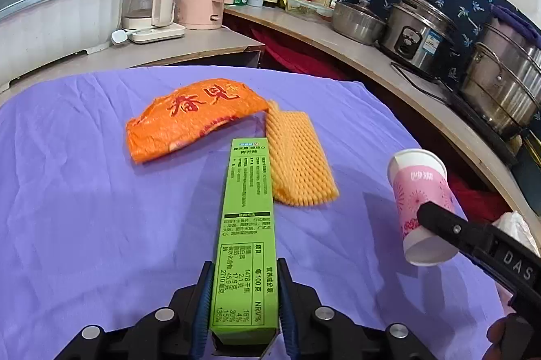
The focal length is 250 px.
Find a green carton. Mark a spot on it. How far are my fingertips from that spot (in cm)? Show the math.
Where the fingertips would meet: at (243, 267), depth ≈ 13.1 cm
Green carton: at (247, 238), depth ≈ 12.5 cm
Ahead = object depth - fingertip depth = 12.5 - 13.1 = -0.6 cm
Right of the fingertips ≈ 0.2 cm
Down from the fingertips ≈ -1.6 cm
Straight-line distance = sqrt(ahead^2 + right^2 + down^2) = sqrt((-0.6)^2 + 0.2^2 + (-1.6)^2) = 1.7 cm
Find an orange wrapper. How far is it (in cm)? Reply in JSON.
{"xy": [194, 116], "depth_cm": 20.4}
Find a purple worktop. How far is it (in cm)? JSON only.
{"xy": [39, 223], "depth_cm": 14.9}
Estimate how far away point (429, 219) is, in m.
0.138
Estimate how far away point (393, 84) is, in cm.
43.0
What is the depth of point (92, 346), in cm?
5.6
